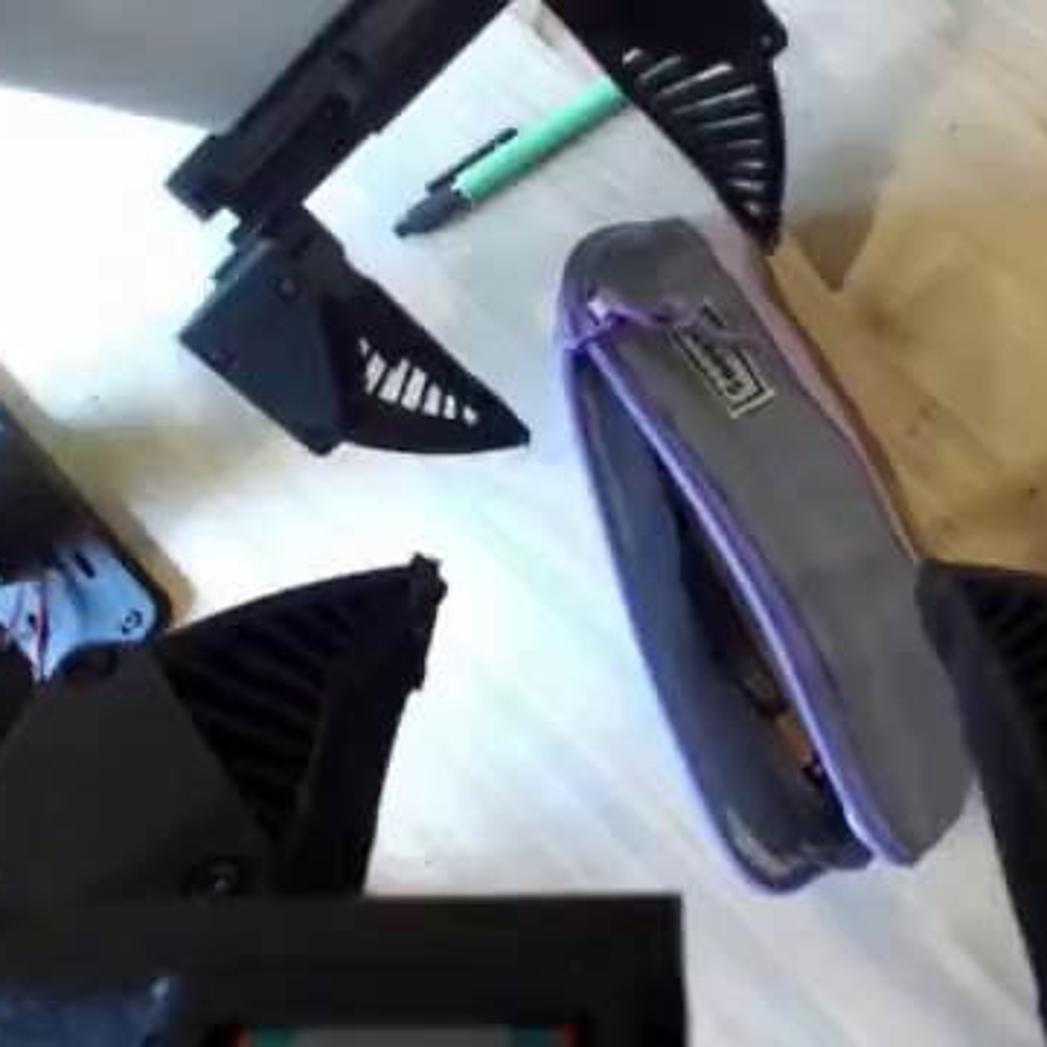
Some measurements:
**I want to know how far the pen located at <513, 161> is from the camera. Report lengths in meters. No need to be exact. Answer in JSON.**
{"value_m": 0.41}

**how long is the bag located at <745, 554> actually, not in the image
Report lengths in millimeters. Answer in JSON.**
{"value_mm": 220}

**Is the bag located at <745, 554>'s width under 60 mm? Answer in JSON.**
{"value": false}

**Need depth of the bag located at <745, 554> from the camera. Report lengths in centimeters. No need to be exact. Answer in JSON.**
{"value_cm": 30}

